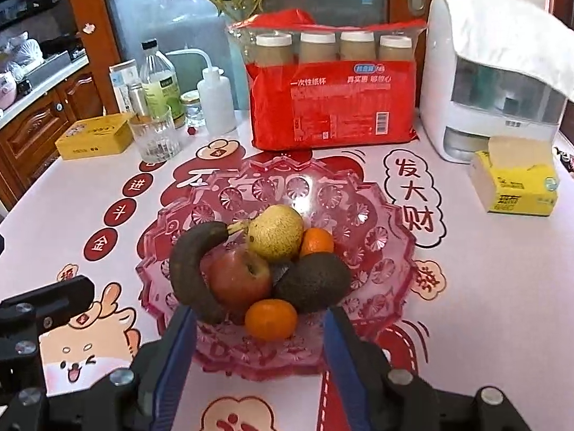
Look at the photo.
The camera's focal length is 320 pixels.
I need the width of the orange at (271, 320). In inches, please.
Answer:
1.8 inches
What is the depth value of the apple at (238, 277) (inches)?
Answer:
11.9 inches
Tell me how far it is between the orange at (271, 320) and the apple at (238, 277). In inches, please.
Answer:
2.1 inches
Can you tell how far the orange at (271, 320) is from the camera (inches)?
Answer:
10.7 inches
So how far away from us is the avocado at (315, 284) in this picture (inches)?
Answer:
11.6 inches
